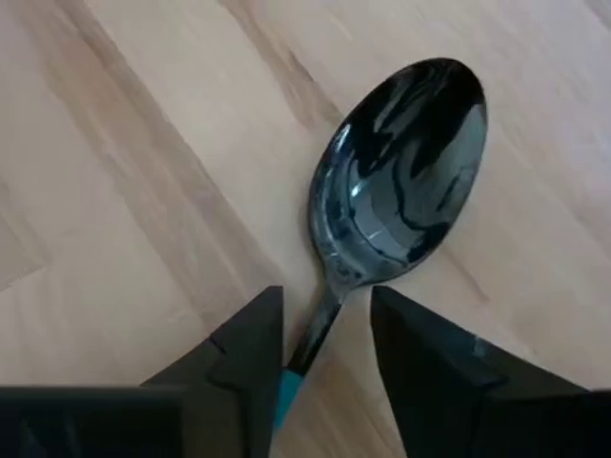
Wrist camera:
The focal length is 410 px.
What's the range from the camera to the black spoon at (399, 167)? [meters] 0.108m
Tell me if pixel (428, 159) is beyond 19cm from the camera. no
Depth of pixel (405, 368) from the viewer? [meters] 0.083m
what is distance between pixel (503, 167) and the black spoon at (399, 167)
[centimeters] 5.4cm
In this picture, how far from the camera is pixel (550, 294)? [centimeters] 13.2cm
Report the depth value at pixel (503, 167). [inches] 5.6in
